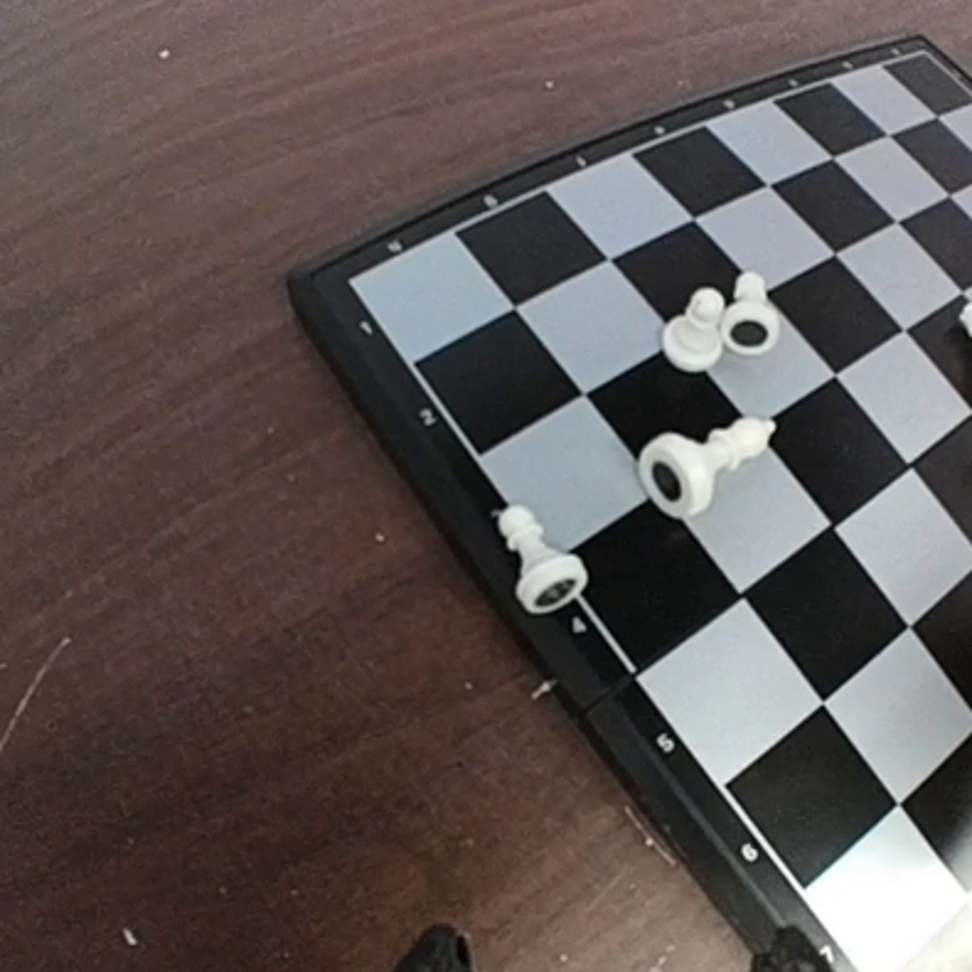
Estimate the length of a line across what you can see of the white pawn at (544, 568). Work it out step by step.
Actual size ≈ 2.5 cm
Edges: (513, 505), (562, 604)
Apparent size = √((562 − 513)² + (604 − 505)²) = 110 px
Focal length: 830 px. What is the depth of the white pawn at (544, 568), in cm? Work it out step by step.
Depth = focal length × actual size / apparent size = 830 × 2.5 / 110 = 18.9 cm
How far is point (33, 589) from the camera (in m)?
0.186
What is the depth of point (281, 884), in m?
0.173
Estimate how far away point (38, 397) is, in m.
0.203
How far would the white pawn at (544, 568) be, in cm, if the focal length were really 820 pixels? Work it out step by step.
Depth = focal length × actual size / apparent size = 820 × 2.5 / 110 = 18.6 cm
